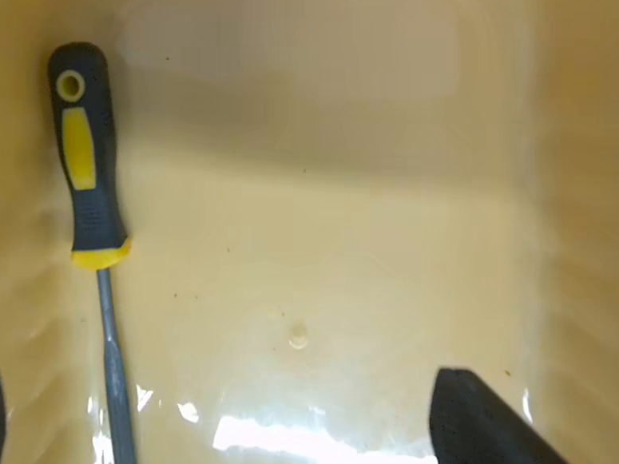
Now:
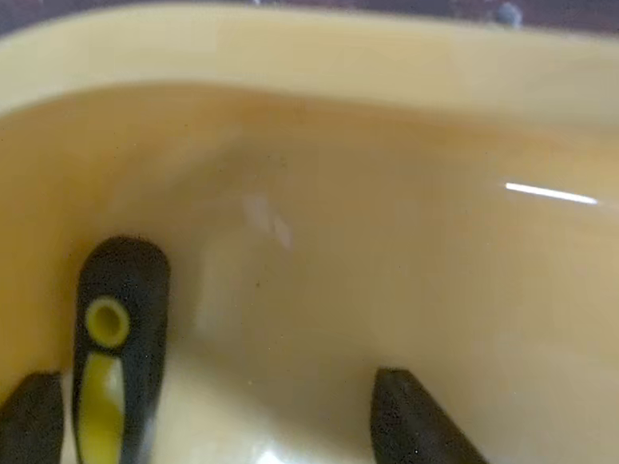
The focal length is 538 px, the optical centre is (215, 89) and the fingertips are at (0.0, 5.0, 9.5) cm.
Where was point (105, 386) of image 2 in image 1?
[77, 128]
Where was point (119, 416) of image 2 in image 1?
[90, 146]
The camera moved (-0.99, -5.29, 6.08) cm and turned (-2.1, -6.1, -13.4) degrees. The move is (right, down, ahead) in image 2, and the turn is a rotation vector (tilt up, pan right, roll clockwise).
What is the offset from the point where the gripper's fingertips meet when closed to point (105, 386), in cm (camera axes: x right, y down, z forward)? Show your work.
Same point in image 1: (77, 128)
Lens distortion: small
Corrected for the turn = (77, 128) rotated by (2.1, 6.1, 13.4) degrees = (133, 82)
Parallax in y = 82 − 386 = -304 px
Pixels from centre = 82 − 89 = -7 px
Depth = (focal length × move down − pixels from centre × move ahead) / parallax = (538 × (-5.29) − (-7) × 6.08) / (-304) = (-2846.02 − (-42.56)) / (-304) = -2803.46 / (-304) = 9.2 cm
Right of the camera ≈ -1.9 cm
Down from the camera ≈ 4.8 cm
From the fingertips = (right, down, depth) − fingertips = (-1.9, 4.8, 9.2) − (0.0, 5.0, 9.5) = (-1.9, -0.2, -0.3) cm
Between the fingers? yes
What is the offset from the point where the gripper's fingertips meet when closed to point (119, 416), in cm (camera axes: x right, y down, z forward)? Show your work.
Same point in image 1: (90, 146)
Lens distortion: small
Corrected for the turn = (90, 146) rotated by (2.1, 6.1, 13.4) degrees = (142, 102)
Parallax in y = 102 − 416 = -314 px
Pixels from centre = 102 − 89 = 13 px
Depth = (focal length × move down − pixels from centre × move ahead) / parallax = (538 × (-5.29) − 13 × 6.08) / (-314) = (-2846.02 − 79.04) / (-314) = -2925.06 / (-314) = 9.3 cm
Right of the camera ≈ -1.7 cm
Down from the camera ≈ 5.3 cm
From the fingertips = (right, down, depth) − fingertips = (-1.7, 5.3, 9.3) − (0.0, 5.0, 9.5) = (-1.7, 0.3, -0.2) cm
Between the fingers? yes
